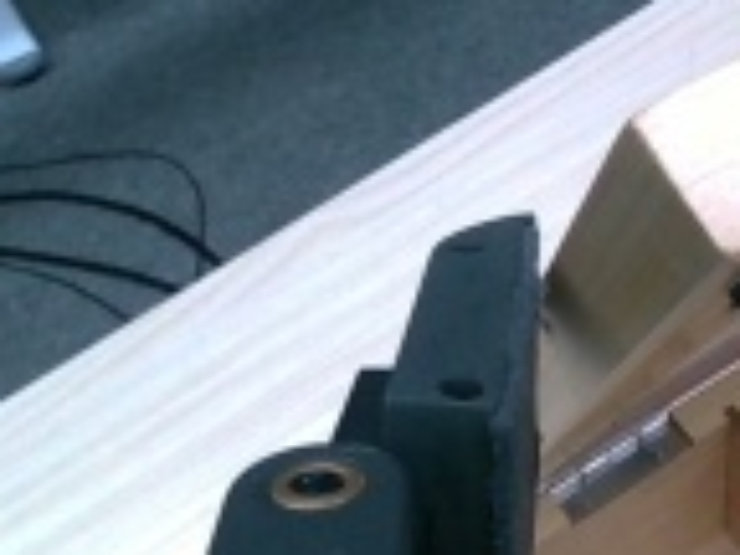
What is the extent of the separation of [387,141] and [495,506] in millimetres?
1463

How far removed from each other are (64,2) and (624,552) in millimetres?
1768

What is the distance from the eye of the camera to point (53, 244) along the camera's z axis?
4.995ft

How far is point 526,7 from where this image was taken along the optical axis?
167.0 centimetres

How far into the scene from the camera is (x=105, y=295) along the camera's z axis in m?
1.44

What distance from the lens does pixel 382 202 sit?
19.07 inches

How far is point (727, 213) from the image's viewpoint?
7.8 centimetres

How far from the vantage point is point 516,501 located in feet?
0.26

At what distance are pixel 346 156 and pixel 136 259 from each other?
296 mm

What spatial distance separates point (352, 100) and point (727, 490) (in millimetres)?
1324

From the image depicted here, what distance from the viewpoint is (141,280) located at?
1447 millimetres

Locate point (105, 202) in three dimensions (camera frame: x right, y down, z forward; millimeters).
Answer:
(-338, -99, 1559)

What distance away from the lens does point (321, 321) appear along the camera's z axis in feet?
1.47

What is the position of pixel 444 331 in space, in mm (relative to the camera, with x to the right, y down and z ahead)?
(6, 4, 86)

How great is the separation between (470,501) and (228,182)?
58.21 inches

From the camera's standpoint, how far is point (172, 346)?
0.46 metres

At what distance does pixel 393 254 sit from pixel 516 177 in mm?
64

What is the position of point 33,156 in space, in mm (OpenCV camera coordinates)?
(-454, -169, 1657)
